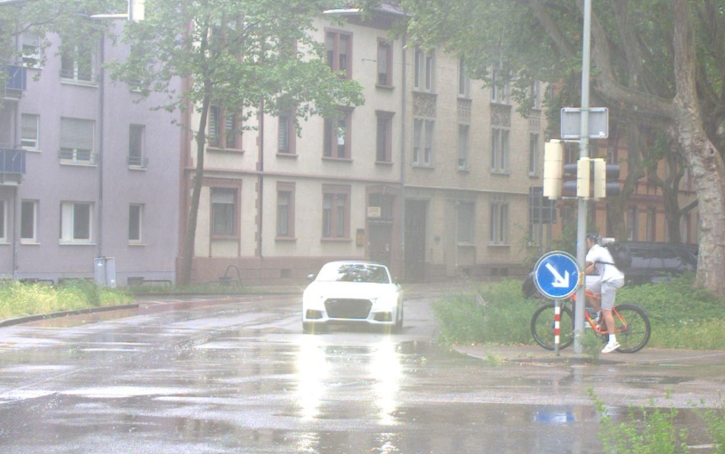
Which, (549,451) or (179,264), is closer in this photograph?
(549,451)

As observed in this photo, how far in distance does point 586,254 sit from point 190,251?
46.0m

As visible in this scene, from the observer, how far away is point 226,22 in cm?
6288

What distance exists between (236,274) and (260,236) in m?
2.20

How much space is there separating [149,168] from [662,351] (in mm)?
42008

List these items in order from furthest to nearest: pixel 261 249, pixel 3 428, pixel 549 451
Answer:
1. pixel 261 249
2. pixel 3 428
3. pixel 549 451

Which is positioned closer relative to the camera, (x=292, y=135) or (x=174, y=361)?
(x=174, y=361)

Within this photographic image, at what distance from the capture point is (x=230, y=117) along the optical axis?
247 feet

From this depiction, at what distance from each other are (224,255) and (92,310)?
103 ft

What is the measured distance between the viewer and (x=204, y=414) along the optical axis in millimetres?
16033

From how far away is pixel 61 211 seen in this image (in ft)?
217

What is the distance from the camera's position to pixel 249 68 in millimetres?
63160

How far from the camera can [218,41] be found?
73721mm

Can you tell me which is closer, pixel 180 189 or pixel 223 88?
pixel 223 88

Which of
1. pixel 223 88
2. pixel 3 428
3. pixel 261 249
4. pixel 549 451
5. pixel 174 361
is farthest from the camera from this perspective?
pixel 261 249

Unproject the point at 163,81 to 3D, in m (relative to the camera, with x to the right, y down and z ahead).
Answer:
(-6.58, -4.76, 65.30)

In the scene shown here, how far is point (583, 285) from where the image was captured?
27.6 meters

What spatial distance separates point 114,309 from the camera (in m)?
44.3

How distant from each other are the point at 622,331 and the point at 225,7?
35.2 m

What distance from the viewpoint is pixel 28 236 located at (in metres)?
64.8

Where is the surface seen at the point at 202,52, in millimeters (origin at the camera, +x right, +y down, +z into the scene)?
(-5233, -5643, 64762)

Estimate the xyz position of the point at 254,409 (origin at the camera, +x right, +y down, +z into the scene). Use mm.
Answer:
(-917, 1538, 16785)

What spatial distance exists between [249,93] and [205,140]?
886cm
